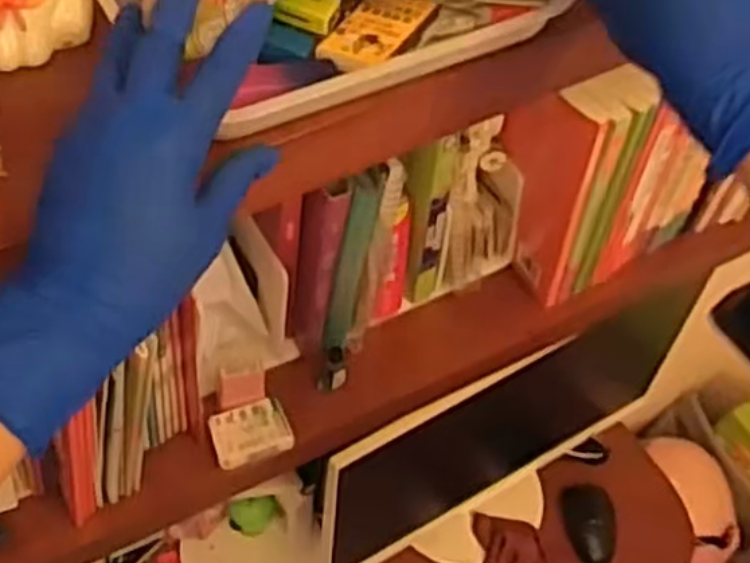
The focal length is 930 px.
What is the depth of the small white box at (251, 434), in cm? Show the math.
Edges: (212, 445), (288, 420)
Actual size ≈ 6.4 cm
Size in the image = √((288 - 212)² + (445 - 420)²) = 80 px
Distance from the camera = focal length · actual size / size in the image = 930 · 6.4 / 80 = 74.4 cm
